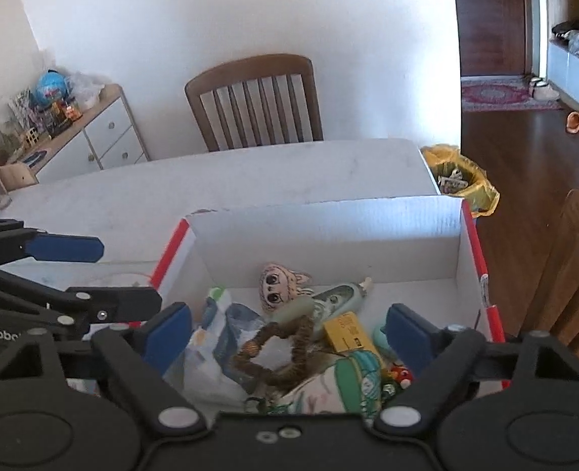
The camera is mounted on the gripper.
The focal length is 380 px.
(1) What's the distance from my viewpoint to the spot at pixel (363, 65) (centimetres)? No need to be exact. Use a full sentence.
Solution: The spot at pixel (363, 65) lies at roughly 120 centimetres from the camera.
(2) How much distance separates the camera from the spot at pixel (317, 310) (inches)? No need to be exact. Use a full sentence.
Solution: The camera is separated from the spot at pixel (317, 310) by 14 inches.
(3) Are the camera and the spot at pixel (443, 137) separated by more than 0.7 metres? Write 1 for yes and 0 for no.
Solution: 1
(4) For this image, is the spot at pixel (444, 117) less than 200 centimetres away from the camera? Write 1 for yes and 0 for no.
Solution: 1
